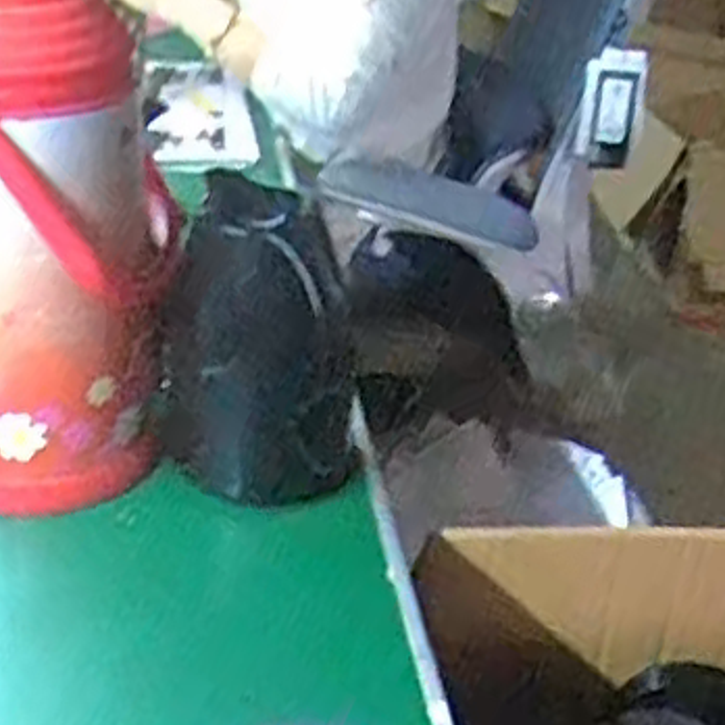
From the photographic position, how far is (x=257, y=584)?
763 millimetres

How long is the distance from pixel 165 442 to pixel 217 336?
0.090 meters

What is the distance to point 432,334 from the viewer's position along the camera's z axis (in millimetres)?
1564

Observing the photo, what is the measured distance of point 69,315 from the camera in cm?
71.6

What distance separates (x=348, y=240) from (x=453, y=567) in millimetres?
645

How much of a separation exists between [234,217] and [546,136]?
906 millimetres

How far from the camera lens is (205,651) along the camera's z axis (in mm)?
735

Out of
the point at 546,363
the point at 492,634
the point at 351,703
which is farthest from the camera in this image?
the point at 546,363

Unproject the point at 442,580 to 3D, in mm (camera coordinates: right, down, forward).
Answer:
(61, 165, 900)

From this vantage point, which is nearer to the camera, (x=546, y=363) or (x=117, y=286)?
(x=117, y=286)

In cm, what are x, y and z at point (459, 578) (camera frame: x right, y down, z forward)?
(7.3, 16.3, 89.7)

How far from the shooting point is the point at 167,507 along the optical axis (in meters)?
0.786

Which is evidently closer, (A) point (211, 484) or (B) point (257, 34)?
(A) point (211, 484)

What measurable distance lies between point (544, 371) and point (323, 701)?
893 millimetres

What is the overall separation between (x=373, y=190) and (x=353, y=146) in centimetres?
6.7

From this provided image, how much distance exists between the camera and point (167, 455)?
80.7 cm

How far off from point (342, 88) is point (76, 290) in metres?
0.626

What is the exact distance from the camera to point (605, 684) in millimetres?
938

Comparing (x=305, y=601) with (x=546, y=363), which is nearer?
(x=305, y=601)

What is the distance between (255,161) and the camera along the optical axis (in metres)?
1.289

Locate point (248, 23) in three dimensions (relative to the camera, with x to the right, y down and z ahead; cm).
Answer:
(-13.5, -40.3, 142.4)

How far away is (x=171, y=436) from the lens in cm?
80.3

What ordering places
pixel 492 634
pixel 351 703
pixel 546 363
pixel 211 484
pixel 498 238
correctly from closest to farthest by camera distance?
pixel 351 703, pixel 211 484, pixel 492 634, pixel 498 238, pixel 546 363
